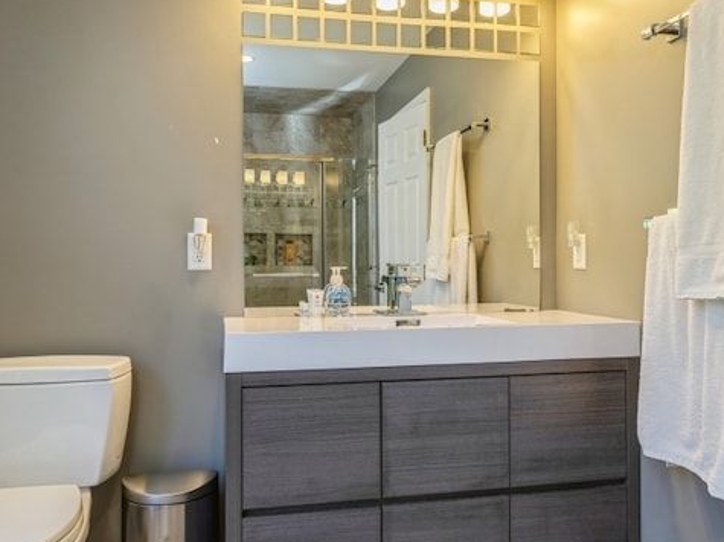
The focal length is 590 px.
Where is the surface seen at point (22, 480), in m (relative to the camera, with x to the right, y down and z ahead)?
(-0.96, 0.59, 1.67)

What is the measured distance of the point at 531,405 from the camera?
1.66 m

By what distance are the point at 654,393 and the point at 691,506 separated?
0.31 meters

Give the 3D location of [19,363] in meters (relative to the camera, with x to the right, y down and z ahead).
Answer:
(-0.99, 0.27, 1.72)

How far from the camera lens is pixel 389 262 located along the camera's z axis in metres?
2.11

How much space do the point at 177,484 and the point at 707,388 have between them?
1.46 m

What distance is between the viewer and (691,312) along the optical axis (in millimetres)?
1414

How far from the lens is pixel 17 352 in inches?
72.7

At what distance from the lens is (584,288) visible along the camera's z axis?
6.68ft

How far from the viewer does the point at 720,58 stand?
1.33m

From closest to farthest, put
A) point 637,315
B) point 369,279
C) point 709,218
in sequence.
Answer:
point 709,218, point 637,315, point 369,279

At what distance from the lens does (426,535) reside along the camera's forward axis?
1.61 meters

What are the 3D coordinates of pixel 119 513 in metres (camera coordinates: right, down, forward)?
(-0.78, 0.79, 1.92)

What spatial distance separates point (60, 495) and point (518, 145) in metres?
1.84

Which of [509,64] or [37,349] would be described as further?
[509,64]

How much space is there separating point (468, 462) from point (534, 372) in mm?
310

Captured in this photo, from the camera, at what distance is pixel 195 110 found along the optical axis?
1.95 metres

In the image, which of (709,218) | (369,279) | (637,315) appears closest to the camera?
(709,218)

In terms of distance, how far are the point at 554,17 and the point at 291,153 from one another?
112cm

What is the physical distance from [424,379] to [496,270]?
2.40 feet

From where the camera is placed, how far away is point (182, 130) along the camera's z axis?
6.36 ft

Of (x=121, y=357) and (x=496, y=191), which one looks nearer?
(x=121, y=357)

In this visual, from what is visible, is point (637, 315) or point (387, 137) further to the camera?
point (387, 137)
